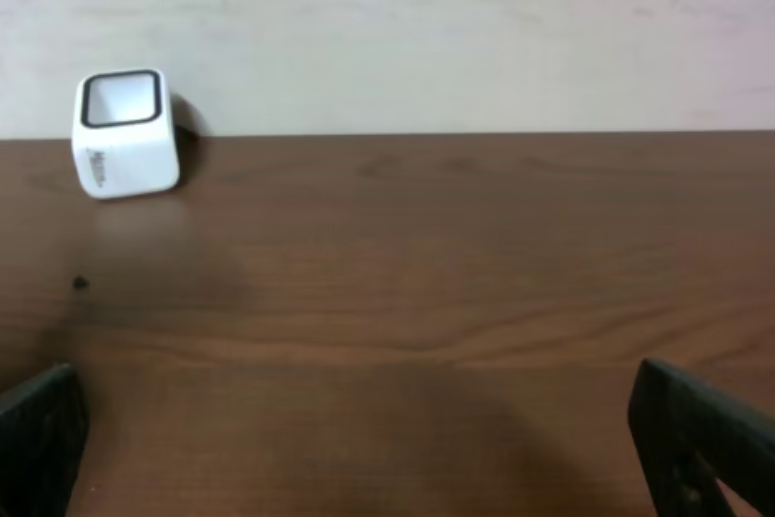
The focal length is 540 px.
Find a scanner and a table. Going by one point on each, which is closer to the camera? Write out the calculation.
Scanner: at (123, 133), depth ≈ 47.7 cm
Table: at (489, 251), depth ≈ 41.4 cm
Comparison: 41.4 < 47.7
Answer: table
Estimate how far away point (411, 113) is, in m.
0.60
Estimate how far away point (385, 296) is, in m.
0.37
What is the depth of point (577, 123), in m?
0.61
